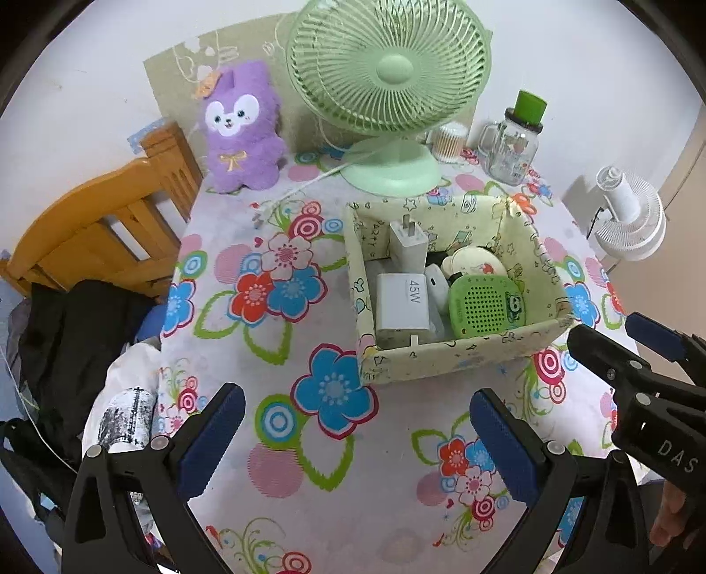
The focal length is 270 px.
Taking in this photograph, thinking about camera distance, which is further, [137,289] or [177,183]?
[137,289]

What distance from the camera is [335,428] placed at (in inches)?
9.64

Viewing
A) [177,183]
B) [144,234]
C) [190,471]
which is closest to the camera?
[190,471]

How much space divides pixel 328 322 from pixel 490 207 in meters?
0.221

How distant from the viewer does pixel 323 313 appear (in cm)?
29.9

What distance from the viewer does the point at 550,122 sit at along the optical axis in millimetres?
406

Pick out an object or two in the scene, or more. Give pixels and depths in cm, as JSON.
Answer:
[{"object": "pale green cartoon-print fabric box", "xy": [459, 353], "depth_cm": 18.6}, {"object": "flowered tablecloth", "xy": [274, 477], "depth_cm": 22.0}]

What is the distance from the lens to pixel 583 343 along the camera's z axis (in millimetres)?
99

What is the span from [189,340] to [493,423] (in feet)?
1.059

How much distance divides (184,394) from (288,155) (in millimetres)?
442

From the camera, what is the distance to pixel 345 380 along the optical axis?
26.6cm

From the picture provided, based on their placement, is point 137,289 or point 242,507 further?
point 137,289

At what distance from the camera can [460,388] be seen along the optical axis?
259 millimetres

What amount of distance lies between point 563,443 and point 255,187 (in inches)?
22.66

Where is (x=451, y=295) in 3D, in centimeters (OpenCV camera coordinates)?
(9.2, -1.2, 24.8)

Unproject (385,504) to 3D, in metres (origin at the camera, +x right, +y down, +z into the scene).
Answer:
(0.028, 0.187, 0.209)

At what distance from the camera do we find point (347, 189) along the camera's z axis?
1.303ft

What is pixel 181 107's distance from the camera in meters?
0.299
